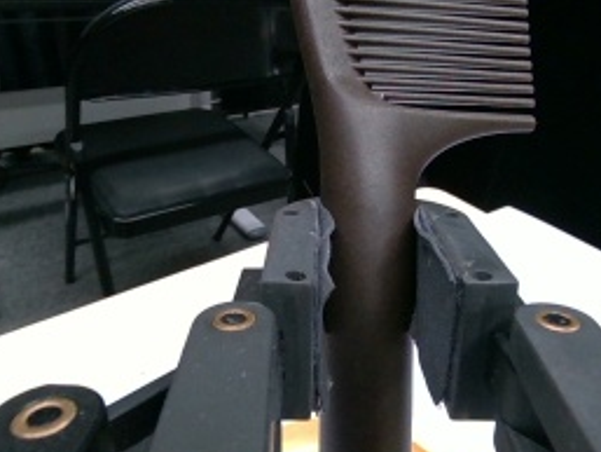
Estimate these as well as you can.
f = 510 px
The estimated depth of the brown comb located at x=368, y=254 from the camera is 9.9 centimetres.
Comparing pixel x=190, y=263 with pixel x=466, y=399, the object at greater depth is pixel x=190, y=263.
As far as I can tell, pixel x=487, y=270 is 8.0 centimetres from the camera.
